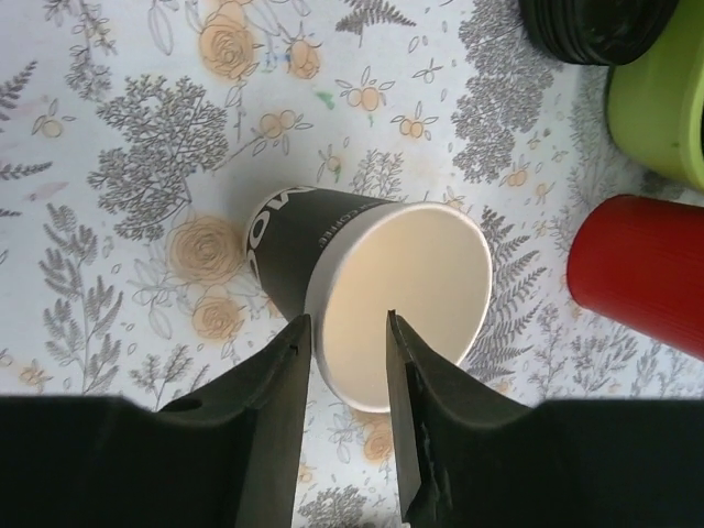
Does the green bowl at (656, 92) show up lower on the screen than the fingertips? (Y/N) N
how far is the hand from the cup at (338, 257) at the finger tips ~2.3 centimeters
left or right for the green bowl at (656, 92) right
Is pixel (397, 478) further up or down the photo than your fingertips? down
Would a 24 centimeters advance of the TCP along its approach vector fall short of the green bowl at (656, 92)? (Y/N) N
